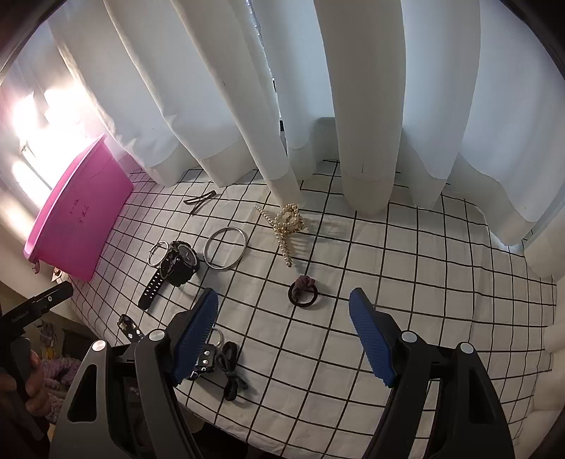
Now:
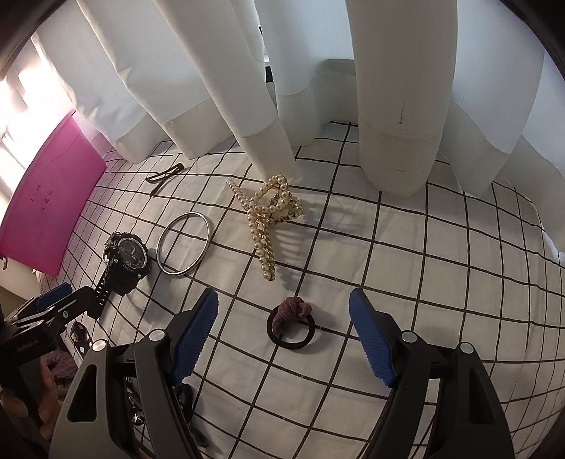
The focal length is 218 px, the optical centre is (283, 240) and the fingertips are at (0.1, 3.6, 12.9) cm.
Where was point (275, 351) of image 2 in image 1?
[294, 309]
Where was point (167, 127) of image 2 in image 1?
[204, 162]
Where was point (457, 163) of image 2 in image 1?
[413, 187]
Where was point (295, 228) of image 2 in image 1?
[302, 236]
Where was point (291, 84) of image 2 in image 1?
[297, 140]
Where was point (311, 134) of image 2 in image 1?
[310, 172]
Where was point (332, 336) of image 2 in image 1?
[328, 298]
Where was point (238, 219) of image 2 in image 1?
[264, 231]
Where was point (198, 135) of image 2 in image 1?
[227, 169]
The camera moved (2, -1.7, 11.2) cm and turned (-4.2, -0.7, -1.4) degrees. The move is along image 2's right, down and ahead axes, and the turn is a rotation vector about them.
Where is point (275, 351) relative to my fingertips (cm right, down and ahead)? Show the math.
Match in image 1: (294, 309)
Lens distortion: too large to triangulate
Depth by eye ≈ 14.9 cm
Right of the camera ≈ -0.6 cm
Down from the camera ≈ 8.4 cm
From the fingertips = (right, down, depth) - fingertips = (-0.6, 8.4, 14.9) - (0.1, 3.6, 12.9) = (-0.7, 4.8, 2.0) cm
Is that point where the fingertips would close? no
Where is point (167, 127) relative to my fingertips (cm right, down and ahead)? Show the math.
Match in image 1: (204, 162)
Lens distortion: too large to triangulate
Depth by eye ≈ 22.9 cm
Right of the camera ≈ -15.3 cm
Down from the camera ≈ -15.0 cm
From the fingertips = (right, down, depth) - fingertips = (-15.3, -15.0, 22.9) - (0.1, 3.6, 12.9) = (-15.4, -18.6, 10.0) cm
Is that point where the fingertips would close? no
